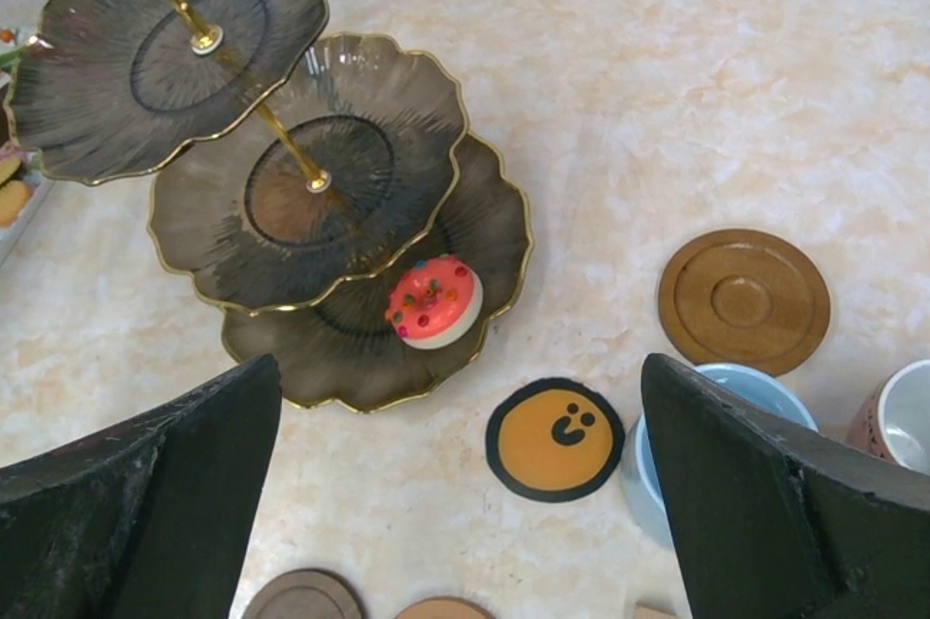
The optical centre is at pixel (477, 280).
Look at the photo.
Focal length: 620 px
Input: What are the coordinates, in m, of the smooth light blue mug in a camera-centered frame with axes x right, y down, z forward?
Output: (0.098, 0.133, 0.353)
